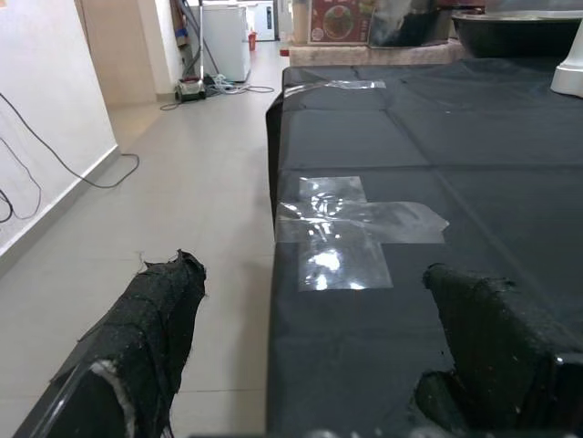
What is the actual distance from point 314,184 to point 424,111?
26.4cm

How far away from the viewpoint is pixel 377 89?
63.7 centimetres

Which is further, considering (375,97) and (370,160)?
(375,97)

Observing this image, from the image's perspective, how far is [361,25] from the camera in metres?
1.13

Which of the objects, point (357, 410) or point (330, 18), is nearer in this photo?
point (357, 410)

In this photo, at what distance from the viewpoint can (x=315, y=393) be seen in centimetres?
17.9

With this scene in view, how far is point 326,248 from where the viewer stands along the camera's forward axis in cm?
27.4

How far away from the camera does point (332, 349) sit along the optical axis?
0.20m

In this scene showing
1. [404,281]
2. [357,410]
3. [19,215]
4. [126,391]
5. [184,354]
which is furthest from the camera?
[19,215]

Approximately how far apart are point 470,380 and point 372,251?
0.19 m

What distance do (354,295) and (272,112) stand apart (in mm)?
759

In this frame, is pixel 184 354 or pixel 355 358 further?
pixel 355 358

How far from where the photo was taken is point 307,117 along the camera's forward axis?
51.9cm

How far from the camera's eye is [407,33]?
1.13 metres

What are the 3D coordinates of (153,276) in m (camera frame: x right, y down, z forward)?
(-0.032, 0.014, 0.086)

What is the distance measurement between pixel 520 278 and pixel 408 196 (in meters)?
0.12

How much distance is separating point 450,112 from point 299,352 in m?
0.45

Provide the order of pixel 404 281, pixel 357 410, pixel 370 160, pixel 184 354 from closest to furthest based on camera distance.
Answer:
1. pixel 184 354
2. pixel 357 410
3. pixel 404 281
4. pixel 370 160

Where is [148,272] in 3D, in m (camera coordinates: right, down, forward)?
(-0.035, 0.013, 0.090)

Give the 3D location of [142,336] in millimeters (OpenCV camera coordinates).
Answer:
(-27, 21, 67)

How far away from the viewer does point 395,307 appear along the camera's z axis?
0.736 ft

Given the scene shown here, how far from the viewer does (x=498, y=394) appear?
0.07 metres

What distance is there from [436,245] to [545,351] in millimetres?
220
